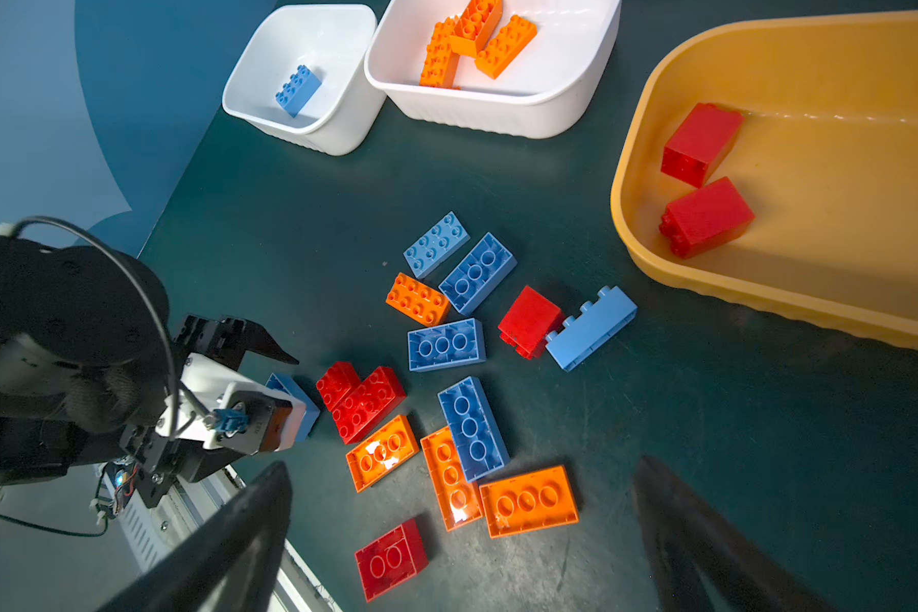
<question>Is the right half of the image free of the red lego at (x=698, y=146)?</question>
<answer>No</answer>
<question>If the image were rotated by two quarter turns, would the yellow plastic tub at (x=831, y=163) sit on the left or right?</question>
<answer>Left</answer>
